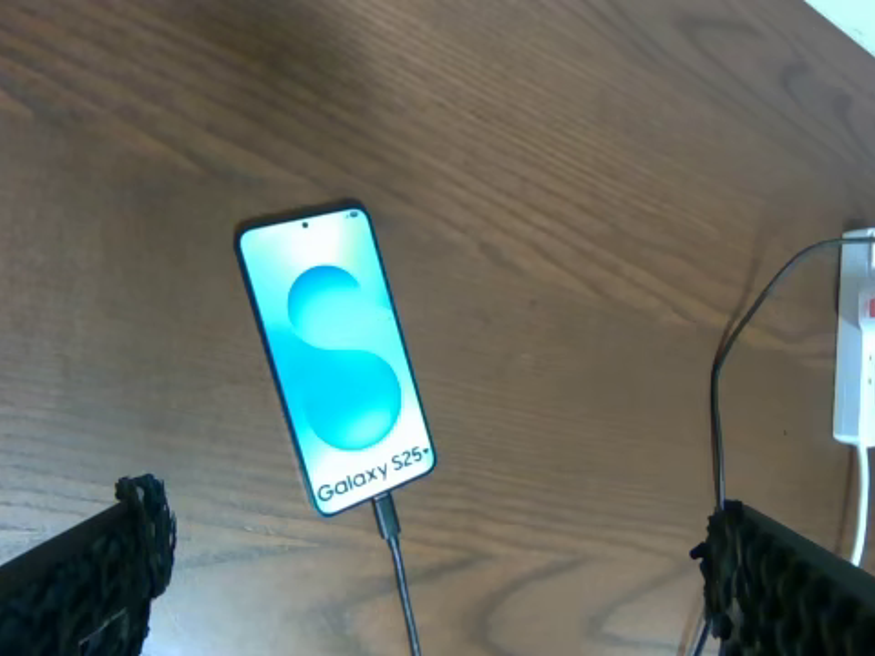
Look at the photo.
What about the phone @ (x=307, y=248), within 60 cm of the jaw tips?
Yes.
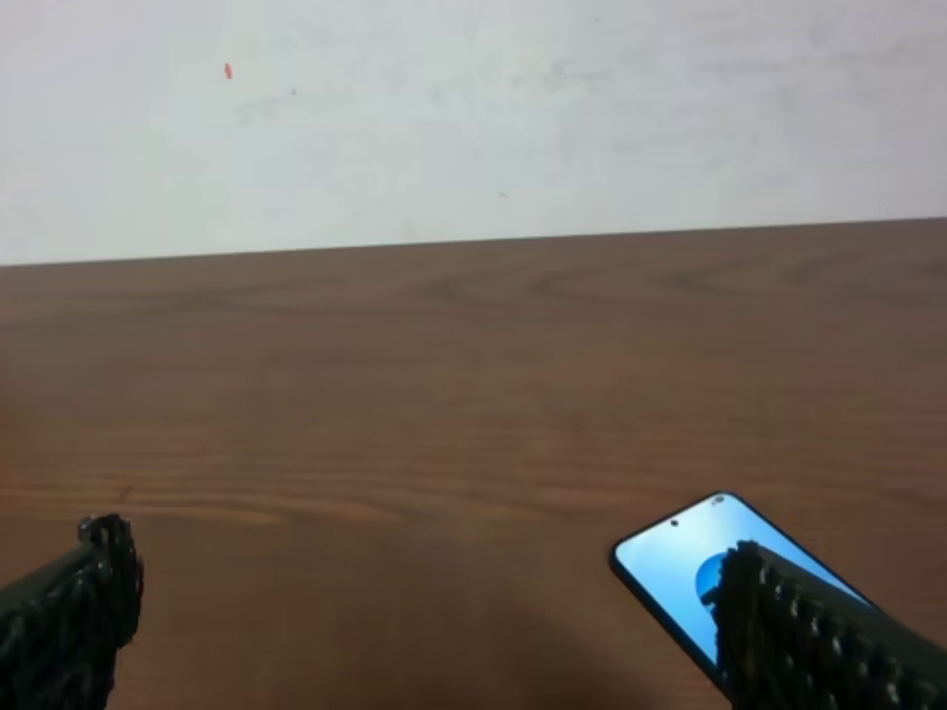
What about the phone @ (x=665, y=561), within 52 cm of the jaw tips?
Yes.
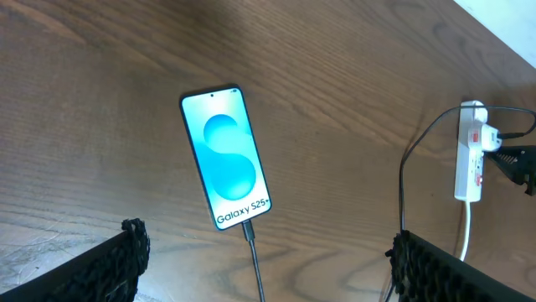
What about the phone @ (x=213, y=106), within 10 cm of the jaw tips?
No.
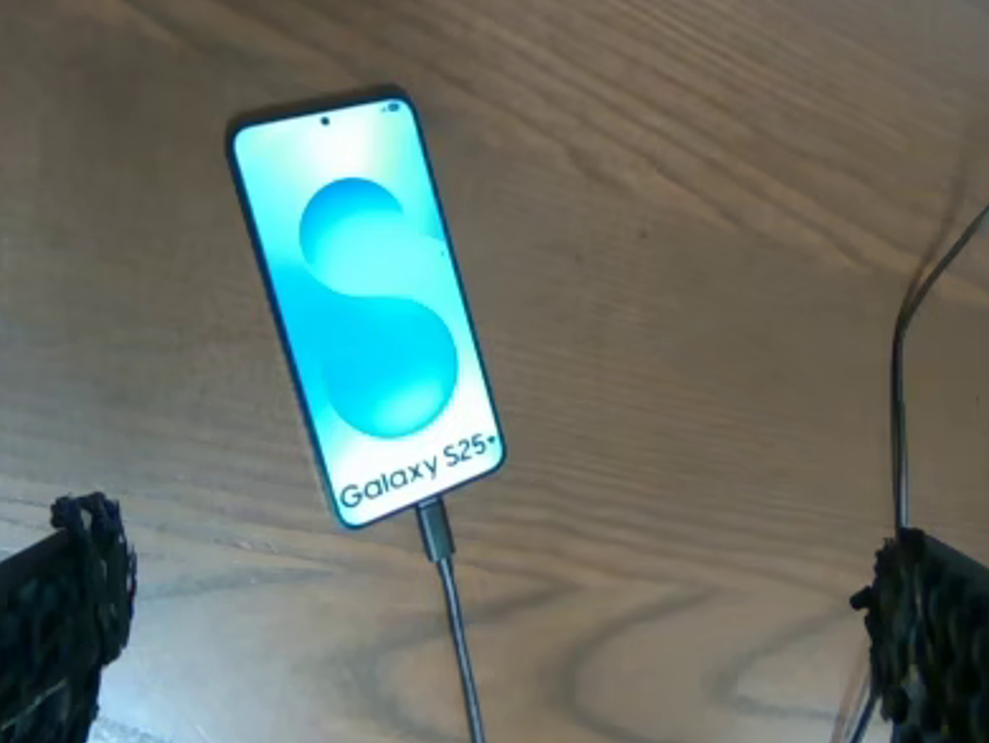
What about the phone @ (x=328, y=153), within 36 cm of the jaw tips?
Yes.
